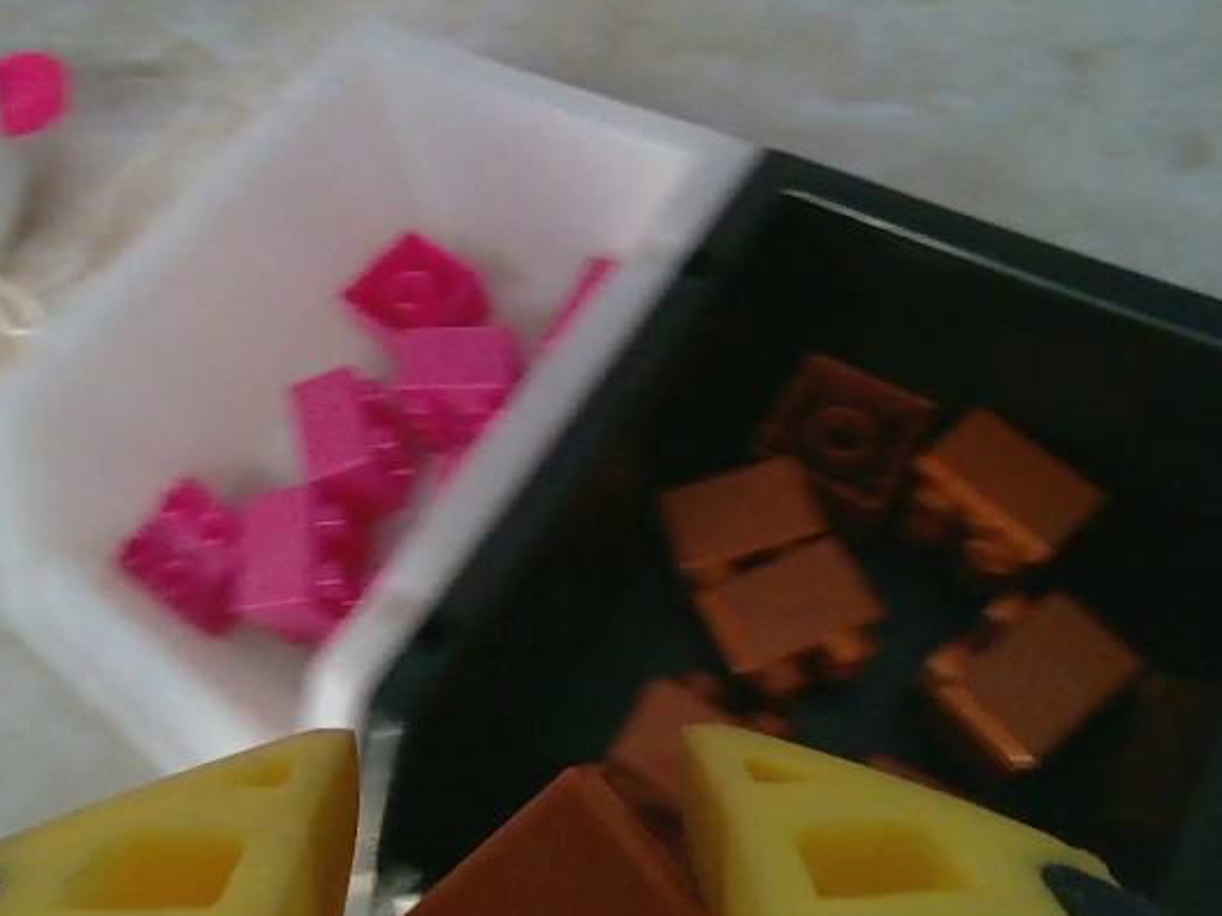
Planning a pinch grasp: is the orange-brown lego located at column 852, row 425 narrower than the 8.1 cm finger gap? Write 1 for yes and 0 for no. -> 1
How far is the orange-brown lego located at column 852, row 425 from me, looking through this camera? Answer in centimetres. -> 21.7 cm.
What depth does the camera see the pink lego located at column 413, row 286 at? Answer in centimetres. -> 27.0 cm.
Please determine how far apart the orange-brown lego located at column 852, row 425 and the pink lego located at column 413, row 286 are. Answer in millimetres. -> 128 mm.
